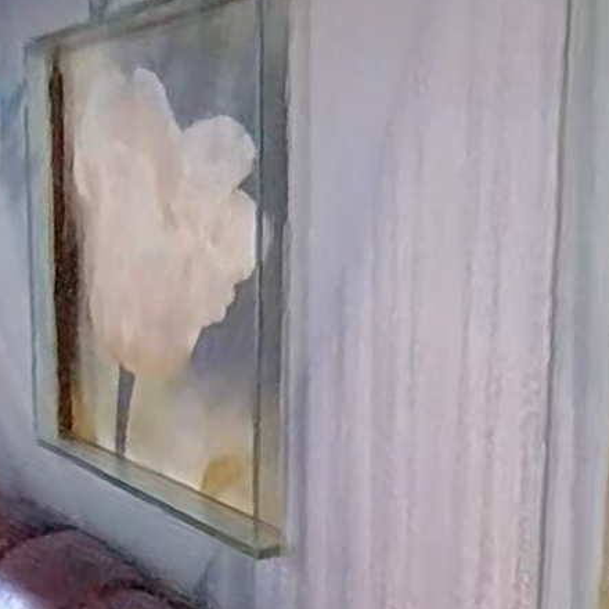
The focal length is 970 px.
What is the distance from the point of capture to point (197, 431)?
1.031m

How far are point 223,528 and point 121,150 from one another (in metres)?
0.433

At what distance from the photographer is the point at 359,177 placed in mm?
717

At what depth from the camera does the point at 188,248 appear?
39.87 inches

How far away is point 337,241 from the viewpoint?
0.749 metres

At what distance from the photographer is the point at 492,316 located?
573mm

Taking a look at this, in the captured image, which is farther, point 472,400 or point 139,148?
point 139,148

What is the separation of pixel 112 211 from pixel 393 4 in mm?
558

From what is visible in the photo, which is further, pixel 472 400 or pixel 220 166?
pixel 220 166

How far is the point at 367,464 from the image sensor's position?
736 mm

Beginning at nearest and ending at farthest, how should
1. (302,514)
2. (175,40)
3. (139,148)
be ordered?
(302,514), (175,40), (139,148)

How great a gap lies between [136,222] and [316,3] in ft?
1.352

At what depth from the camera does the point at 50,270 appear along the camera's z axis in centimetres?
122.1

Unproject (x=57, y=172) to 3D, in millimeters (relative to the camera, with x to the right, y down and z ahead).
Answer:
(-301, -161, 1171)

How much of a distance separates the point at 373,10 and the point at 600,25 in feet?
0.816

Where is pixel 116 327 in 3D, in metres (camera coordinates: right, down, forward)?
(-0.227, 0.028, 1.158)

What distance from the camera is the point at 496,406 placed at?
0.572 m

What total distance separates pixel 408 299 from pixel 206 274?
366 millimetres

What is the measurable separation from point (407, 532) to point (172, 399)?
452mm

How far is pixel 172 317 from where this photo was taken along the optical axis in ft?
3.442

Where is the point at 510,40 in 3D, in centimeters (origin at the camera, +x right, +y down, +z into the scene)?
(11.1, -14.3, 53.9)

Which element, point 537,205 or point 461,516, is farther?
point 461,516

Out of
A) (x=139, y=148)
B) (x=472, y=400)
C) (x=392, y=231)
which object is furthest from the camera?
(x=139, y=148)
